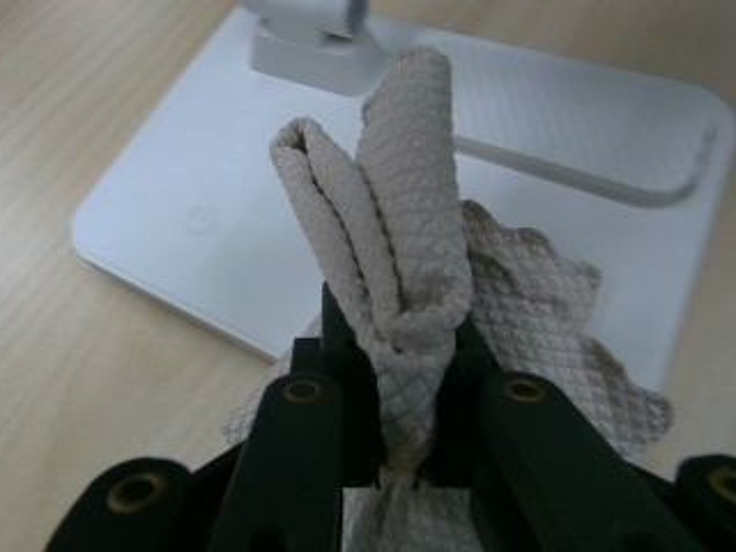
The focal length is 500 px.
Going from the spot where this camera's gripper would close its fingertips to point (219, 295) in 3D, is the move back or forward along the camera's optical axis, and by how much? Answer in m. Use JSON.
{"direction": "forward", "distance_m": 0.023}

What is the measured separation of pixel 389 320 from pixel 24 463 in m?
0.123

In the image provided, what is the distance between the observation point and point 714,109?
140mm

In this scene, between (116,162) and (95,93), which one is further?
(95,93)

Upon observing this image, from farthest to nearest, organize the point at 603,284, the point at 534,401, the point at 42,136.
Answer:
the point at 42,136, the point at 603,284, the point at 534,401

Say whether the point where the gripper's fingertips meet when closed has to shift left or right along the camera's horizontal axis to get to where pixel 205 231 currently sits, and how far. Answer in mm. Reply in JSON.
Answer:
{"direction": "left", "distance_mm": 52}

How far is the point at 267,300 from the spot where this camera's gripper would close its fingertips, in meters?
0.037

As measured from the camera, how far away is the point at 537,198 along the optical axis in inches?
5.38

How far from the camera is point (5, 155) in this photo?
0.192 meters

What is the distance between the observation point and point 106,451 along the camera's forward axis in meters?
0.134

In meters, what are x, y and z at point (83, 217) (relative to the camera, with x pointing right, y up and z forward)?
(-0.091, 0.019, 0.155)

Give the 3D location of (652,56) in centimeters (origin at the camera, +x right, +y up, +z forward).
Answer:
(9.9, 7.7, 17.9)

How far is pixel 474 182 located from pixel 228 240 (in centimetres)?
7.2

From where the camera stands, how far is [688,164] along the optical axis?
13.1 cm

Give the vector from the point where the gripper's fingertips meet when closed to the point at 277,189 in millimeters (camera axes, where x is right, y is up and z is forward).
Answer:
(-31, 34, 36)

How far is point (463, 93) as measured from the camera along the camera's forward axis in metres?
0.150

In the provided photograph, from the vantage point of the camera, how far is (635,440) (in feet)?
0.292

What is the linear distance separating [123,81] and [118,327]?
114 mm

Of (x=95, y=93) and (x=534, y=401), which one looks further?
(x=95, y=93)

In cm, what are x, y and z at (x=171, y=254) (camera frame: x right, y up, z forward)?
(-5.8, 0.6, 14.5)

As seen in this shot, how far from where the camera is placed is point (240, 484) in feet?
0.176

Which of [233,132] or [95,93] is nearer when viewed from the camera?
[233,132]

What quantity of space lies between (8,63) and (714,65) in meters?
0.287

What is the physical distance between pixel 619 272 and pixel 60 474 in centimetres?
15.7

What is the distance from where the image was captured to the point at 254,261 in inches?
5.50

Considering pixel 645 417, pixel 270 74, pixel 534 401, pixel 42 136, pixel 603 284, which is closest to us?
pixel 534 401
